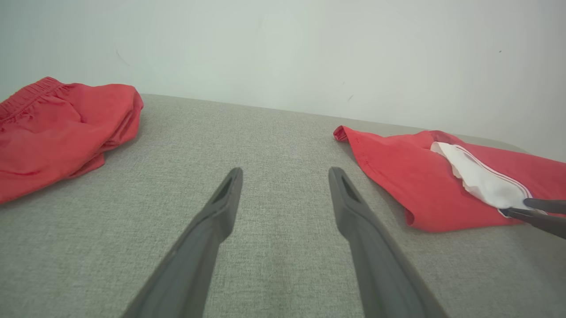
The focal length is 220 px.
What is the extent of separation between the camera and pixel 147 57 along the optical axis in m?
0.487

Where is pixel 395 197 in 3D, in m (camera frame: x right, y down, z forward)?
(0.118, 0.031, 0.227)

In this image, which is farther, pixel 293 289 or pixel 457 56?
pixel 457 56

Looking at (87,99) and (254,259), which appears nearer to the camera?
(254,259)

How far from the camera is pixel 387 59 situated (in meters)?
0.541

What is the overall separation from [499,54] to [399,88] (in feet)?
0.956

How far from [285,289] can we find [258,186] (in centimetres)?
10.0

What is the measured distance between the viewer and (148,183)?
20.1cm

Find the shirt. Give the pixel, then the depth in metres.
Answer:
(398, 176), 0.256 metres

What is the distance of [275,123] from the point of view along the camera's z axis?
13.65 inches

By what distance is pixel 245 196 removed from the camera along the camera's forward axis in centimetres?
20.6

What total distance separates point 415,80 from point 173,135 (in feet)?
2.033

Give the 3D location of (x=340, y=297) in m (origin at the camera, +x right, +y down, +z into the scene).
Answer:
(0.041, 0.095, 0.153)

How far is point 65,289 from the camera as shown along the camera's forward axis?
0.128 m

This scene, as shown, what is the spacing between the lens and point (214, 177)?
0.220 metres

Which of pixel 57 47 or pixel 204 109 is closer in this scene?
pixel 204 109

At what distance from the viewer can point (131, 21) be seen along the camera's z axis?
1.462 ft

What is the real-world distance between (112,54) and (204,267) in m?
0.630
